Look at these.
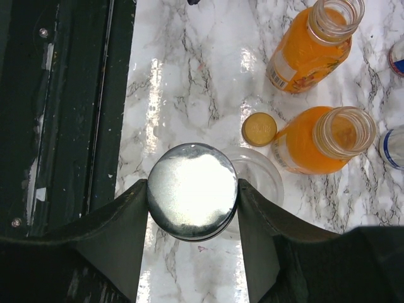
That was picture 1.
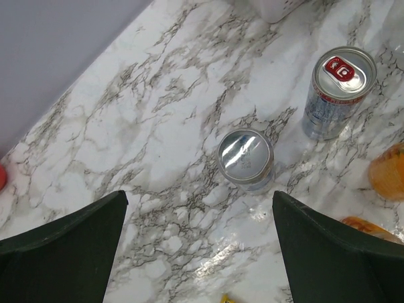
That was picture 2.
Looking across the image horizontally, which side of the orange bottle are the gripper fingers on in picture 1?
left
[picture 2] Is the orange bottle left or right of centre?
right
